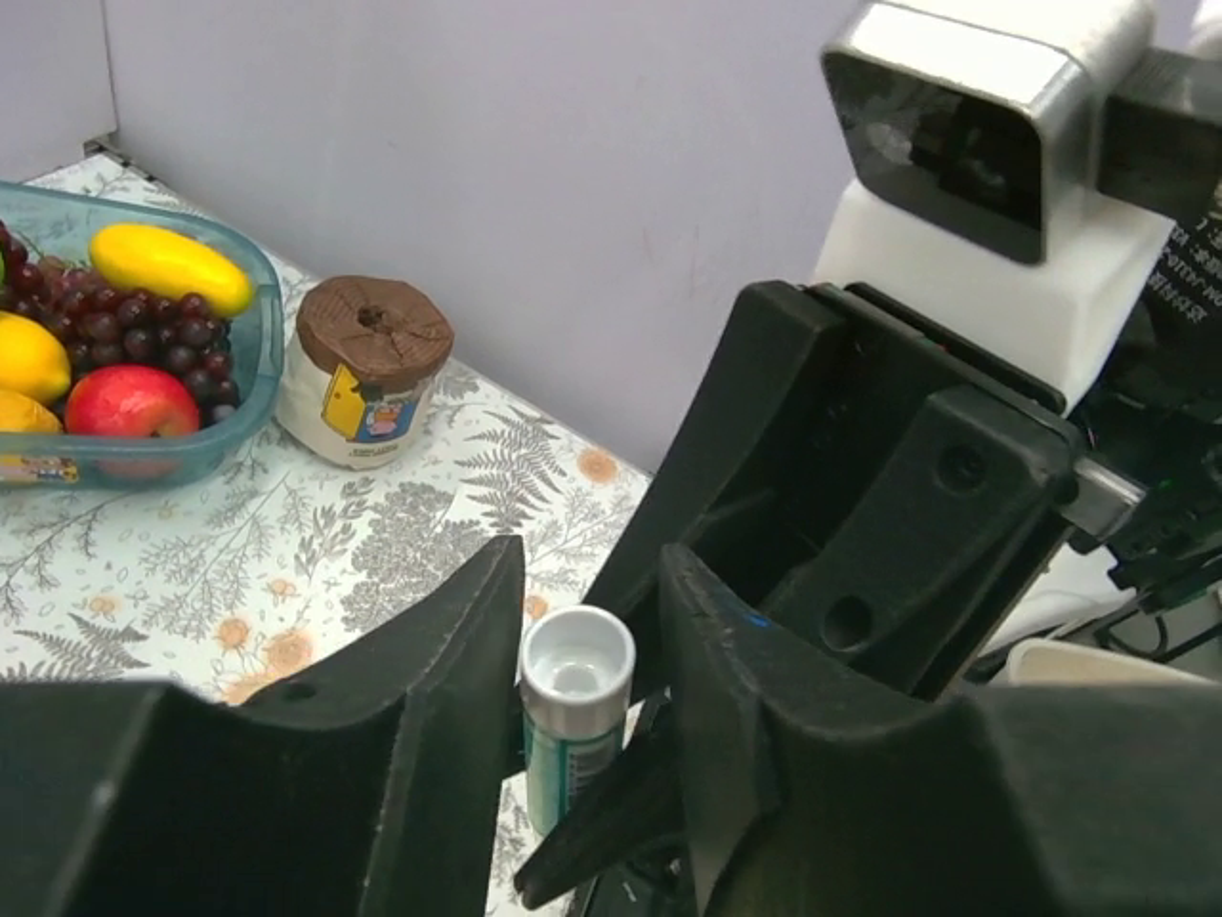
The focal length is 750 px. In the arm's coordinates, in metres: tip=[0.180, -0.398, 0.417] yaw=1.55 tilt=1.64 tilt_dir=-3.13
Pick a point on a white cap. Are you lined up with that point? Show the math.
White cap: at (579, 654)
Spot straight below the gripper: below the picture
Gap right in the picture ~ -0.003 m
Gap up in the picture ~ -0.024 m (as if seen from straight overhead; perspective puts the point's pixel above the landing spot)
Picture right, in the arm's axes = (cos(yaw), sin(yaw)) = (cos(1.55), sin(1.55)) = (0.021, 1.000)
Picture up, in the arm's axes = (-sin(yaw), cos(yaw)) = (-1.000, 0.021)
Move = gap right * picture right + gap up * picture up = -0.003 * (0.021, 1.000) + (-0.024) * (-1.000, 0.021) = (0.024, -0.004) m
Target = tip + move = (0.180, -0.398) + (0.024, -0.004) = (0.204, -0.402) m
Distance to move = sqrt(0.024**2 + (-0.004)**2) = 0.024 m
Lined up (within 0.02 m)? 0.024 >= 0.02, so no
